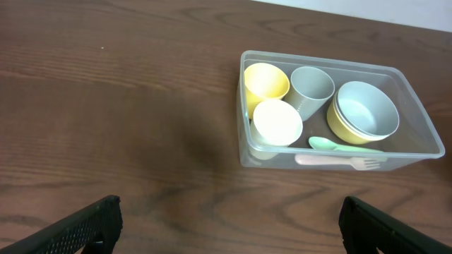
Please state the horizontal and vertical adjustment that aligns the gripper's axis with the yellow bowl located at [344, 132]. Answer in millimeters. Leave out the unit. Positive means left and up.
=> (-211, -116)
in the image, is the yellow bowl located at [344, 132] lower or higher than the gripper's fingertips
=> higher
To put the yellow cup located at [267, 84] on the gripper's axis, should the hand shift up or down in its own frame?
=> down
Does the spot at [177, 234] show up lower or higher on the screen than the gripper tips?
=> lower
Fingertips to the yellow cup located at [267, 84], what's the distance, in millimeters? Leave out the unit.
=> 343
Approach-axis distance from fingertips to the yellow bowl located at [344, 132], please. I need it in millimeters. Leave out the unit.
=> 301
